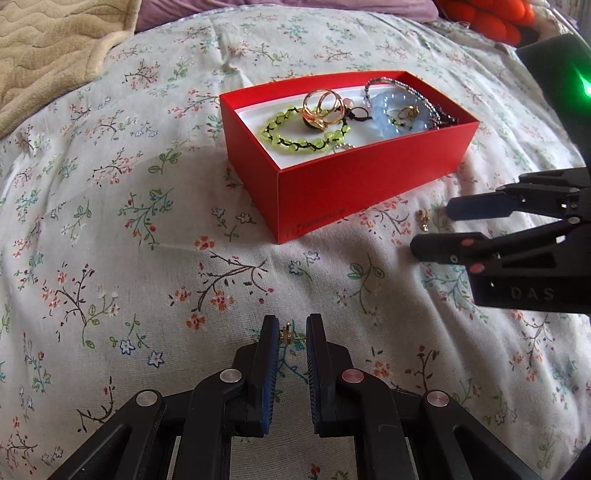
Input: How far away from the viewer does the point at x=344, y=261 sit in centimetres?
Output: 16.2
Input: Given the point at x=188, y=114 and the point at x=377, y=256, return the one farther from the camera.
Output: point at x=188, y=114
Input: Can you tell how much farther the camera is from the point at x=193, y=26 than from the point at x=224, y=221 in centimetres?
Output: 14.2
